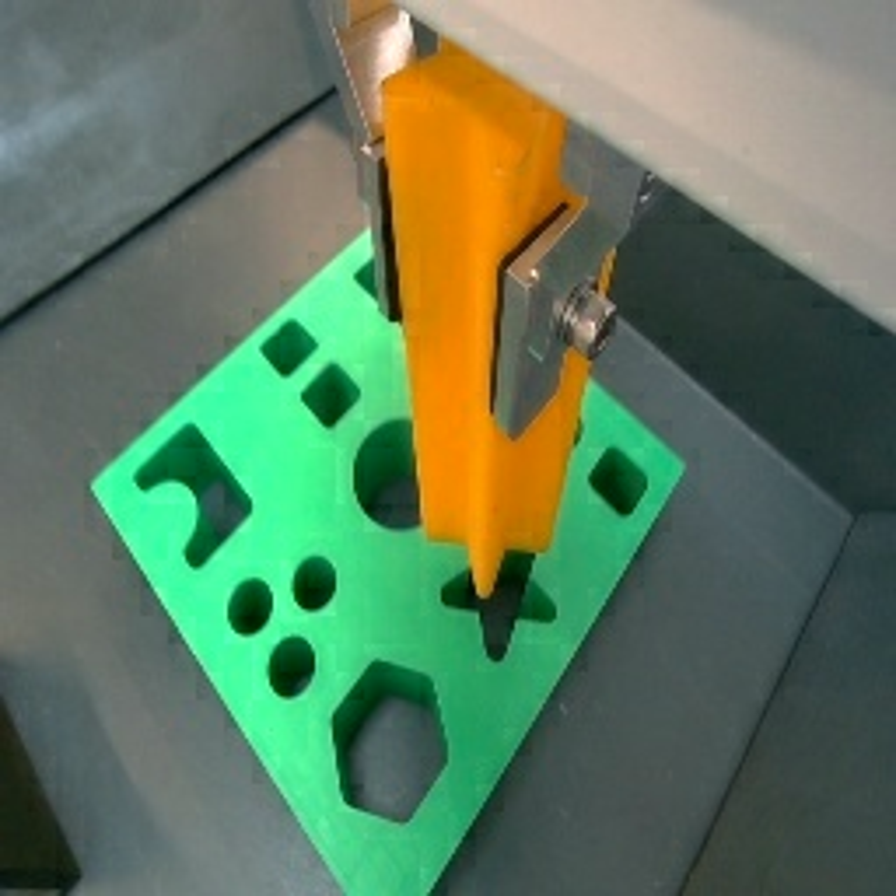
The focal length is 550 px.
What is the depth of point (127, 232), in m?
0.434
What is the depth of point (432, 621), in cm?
26.2
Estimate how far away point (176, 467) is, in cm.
31.4
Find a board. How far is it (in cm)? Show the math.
Location: (250, 526)
Opposite edges: (144, 434), (550, 688)
Size in the image = sqrt((550 - 144)**2 + (688 - 434)**2) = 479 px
Physical size ~ 23.8 cm
Distance = focal length * physical size / size in the image = 550 * 23.8 / 479 = 27.3 cm
